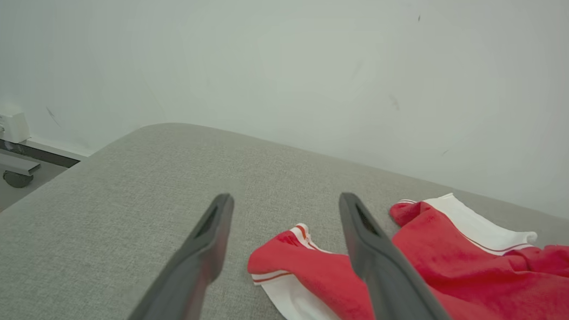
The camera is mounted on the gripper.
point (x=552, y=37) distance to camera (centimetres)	49.4
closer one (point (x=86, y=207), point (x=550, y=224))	point (x=86, y=207)
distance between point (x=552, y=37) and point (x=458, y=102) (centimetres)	19.8
